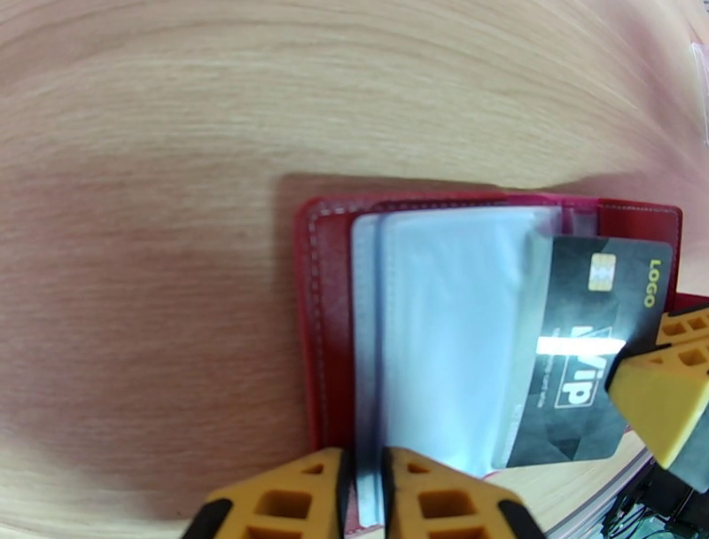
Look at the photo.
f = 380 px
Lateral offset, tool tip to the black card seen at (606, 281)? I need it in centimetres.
right by 7.2cm
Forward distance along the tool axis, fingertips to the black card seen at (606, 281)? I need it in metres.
0.024m
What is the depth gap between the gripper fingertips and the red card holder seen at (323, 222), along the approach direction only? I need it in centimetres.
1.1cm
